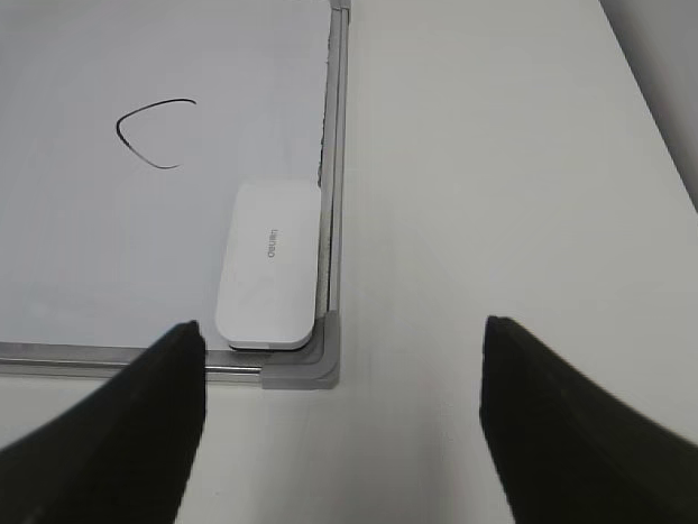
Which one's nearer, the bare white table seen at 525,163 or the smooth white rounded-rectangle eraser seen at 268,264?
the smooth white rounded-rectangle eraser

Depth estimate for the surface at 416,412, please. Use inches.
13.5 in

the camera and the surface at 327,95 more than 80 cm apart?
no

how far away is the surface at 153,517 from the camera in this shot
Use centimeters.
9.1 cm

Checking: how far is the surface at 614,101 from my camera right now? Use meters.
0.512 m

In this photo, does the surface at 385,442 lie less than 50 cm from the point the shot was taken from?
yes

